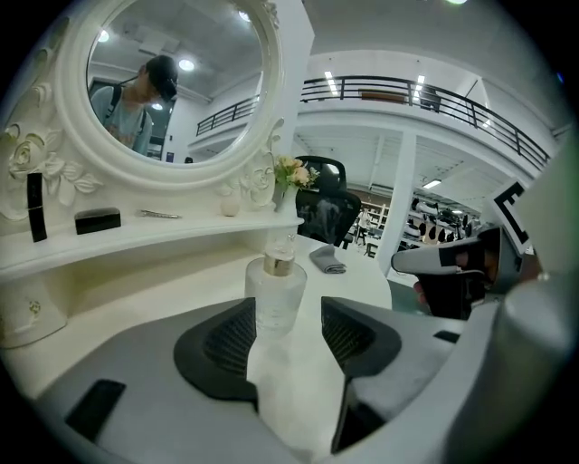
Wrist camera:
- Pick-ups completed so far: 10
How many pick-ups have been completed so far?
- 10 pick-ups
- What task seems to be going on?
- Picking up or placing a bottle
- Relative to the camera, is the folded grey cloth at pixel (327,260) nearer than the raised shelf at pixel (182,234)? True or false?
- false
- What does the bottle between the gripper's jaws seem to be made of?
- Clear glass or plastic
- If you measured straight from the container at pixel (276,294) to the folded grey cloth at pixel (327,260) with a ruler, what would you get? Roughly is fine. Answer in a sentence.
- A string stretched from the container at pixel (276,294) to the folded grey cloth at pixel (327,260) would measure 243 mm.
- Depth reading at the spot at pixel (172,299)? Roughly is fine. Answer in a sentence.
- The scene depth at the spot at pixel (172,299) is 143 mm.
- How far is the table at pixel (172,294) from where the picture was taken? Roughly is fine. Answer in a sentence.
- The table at pixel (172,294) has a depth from the camera of 151 mm.
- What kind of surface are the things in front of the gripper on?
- They are on a white dressing table with a mirror.
